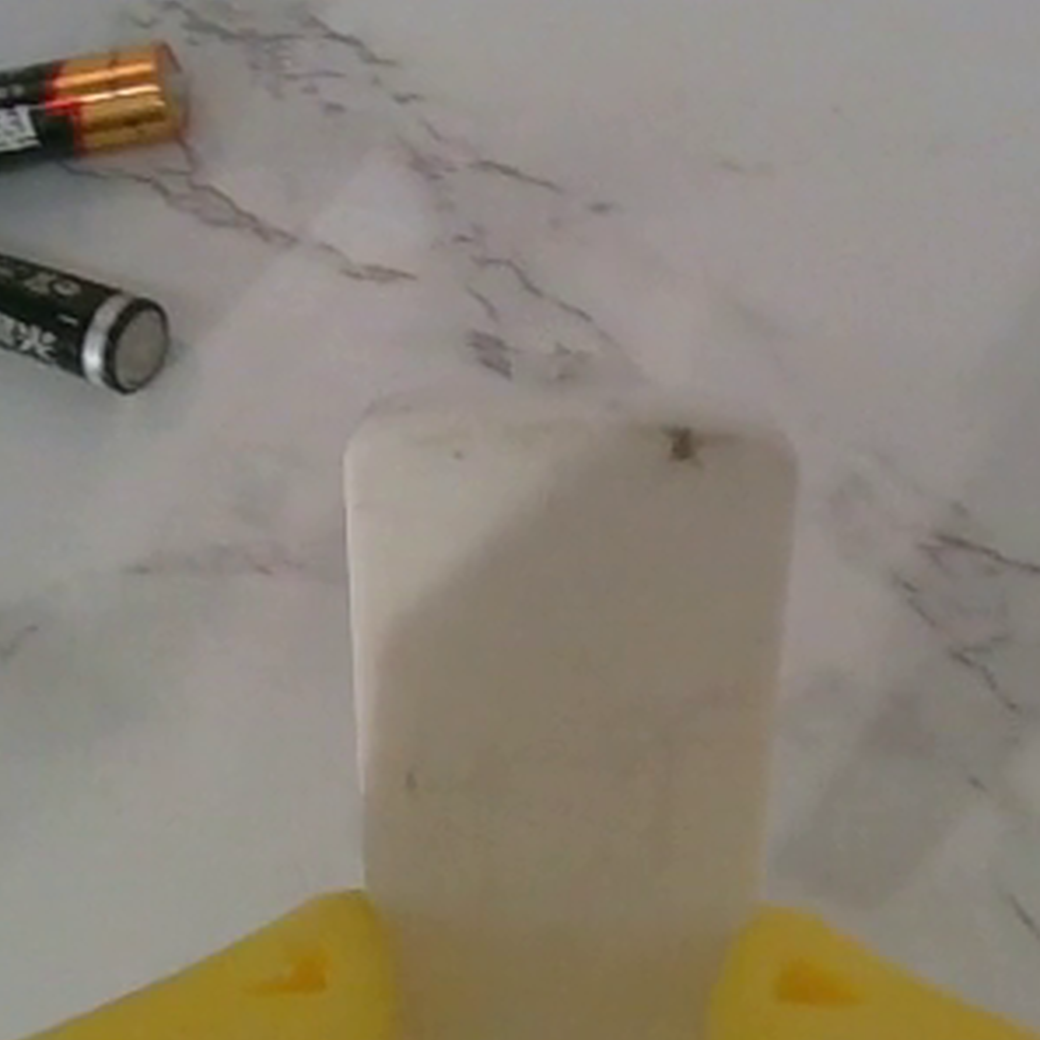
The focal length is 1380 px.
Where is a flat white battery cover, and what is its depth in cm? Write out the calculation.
Position in the image: (569, 733)
Endpoints: (365, 842), (761, 842)
Apparent size = 761 − 365 = 396 px
Physical size ≈ 2.4 cm
Depth = focal length × physical size / apparent size = 1380 × 2.4 / 396 = 8.4 cm
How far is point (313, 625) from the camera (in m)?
0.131
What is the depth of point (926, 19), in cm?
14.6
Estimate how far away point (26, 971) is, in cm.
12.2
